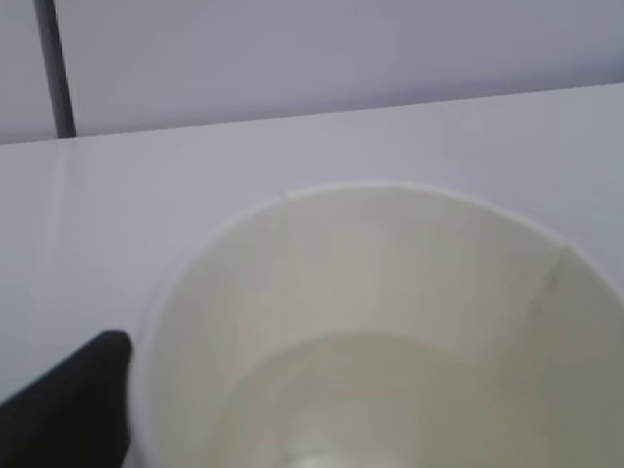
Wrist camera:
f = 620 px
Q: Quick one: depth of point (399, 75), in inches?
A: Maybe 13.5 in.
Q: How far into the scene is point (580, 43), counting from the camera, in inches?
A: That's 14.8 in.
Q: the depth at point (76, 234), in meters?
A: Somewhere near 0.231 m.
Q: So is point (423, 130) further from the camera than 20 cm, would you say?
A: Yes
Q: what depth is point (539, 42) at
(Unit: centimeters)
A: 36.4 cm or so.
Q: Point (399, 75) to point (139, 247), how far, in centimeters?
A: About 18.6 cm apart.
